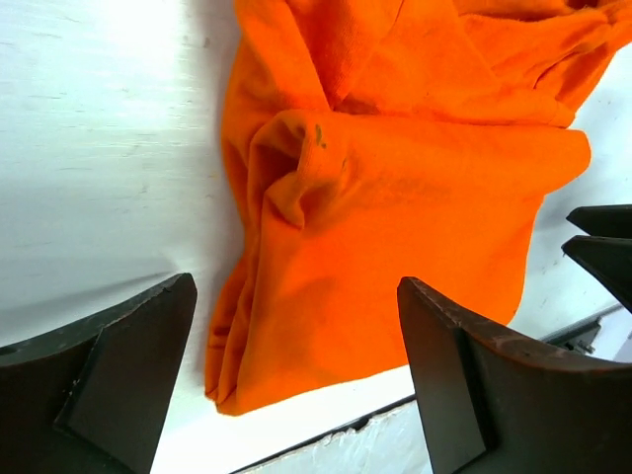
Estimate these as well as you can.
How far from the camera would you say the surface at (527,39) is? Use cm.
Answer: The surface at (527,39) lies at roughly 17.2 cm from the camera.
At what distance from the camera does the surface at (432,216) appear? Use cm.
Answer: From the lens, the surface at (432,216) is about 19.0 cm away.
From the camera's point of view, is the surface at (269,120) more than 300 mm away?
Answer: No
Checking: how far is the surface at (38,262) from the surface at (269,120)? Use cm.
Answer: A straight line from the surface at (38,262) to the surface at (269,120) would be 9.3 cm long.
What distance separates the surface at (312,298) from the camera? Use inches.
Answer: The camera is separated from the surface at (312,298) by 6.7 in.
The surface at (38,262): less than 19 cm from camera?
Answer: Yes
